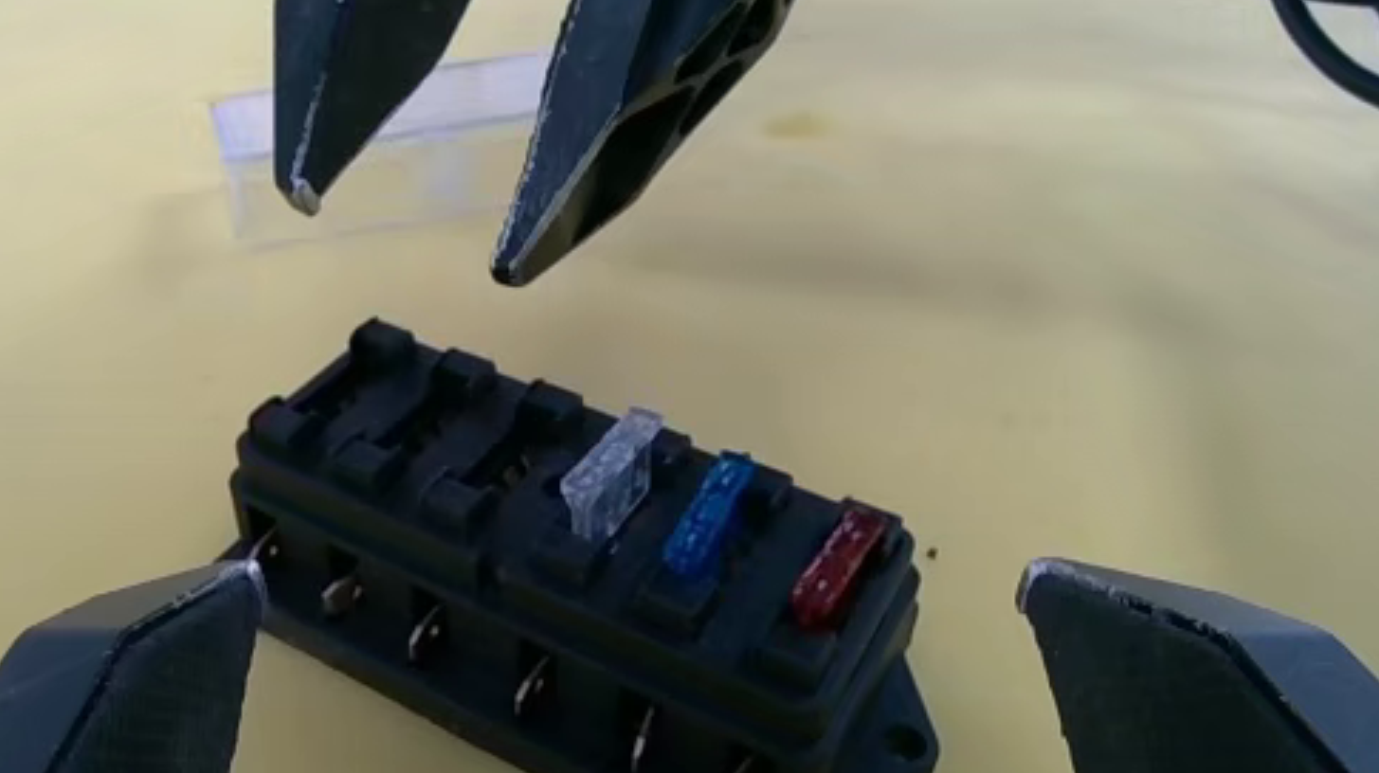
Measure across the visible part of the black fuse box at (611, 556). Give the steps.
Real span ≈ 4.9 cm
Endpoints: (505, 757), (678, 433)
Span in the image = √((678 - 505)² + (757 - 433)²) = 367 px
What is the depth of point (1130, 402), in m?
0.206
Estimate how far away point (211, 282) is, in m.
0.236
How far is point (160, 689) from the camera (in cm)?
7.9
